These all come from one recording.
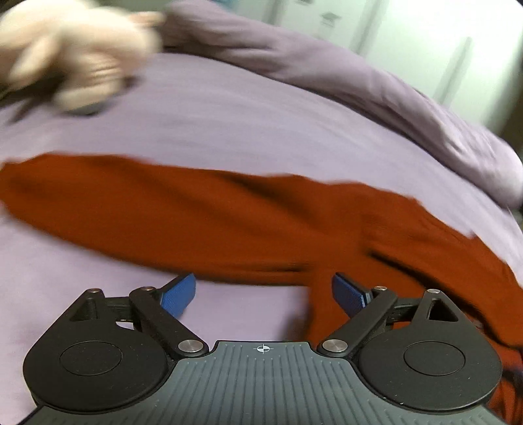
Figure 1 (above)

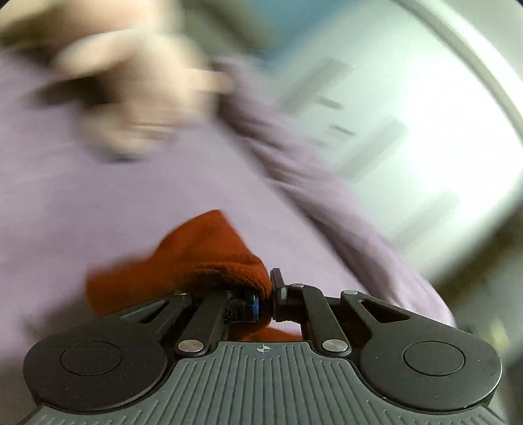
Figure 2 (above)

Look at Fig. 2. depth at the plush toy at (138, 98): 285 mm.
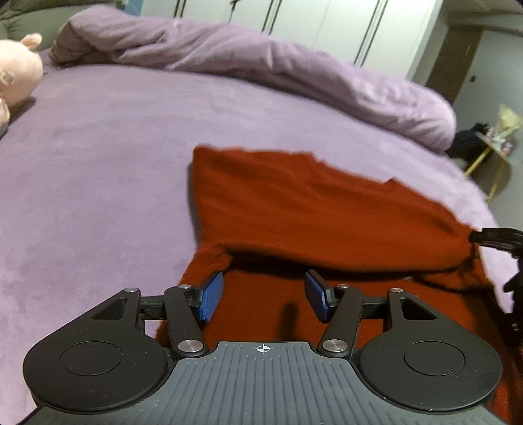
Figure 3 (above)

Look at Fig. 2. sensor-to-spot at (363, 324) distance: 70 mm.
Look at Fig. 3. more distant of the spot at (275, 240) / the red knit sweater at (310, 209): The red knit sweater at (310, 209).
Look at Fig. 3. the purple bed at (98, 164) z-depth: 241 mm.
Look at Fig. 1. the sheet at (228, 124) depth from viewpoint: 371 mm.
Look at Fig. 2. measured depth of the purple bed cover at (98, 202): 252 mm.
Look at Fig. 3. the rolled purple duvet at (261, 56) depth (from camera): 612 mm.
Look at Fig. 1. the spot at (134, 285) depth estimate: 155 mm.
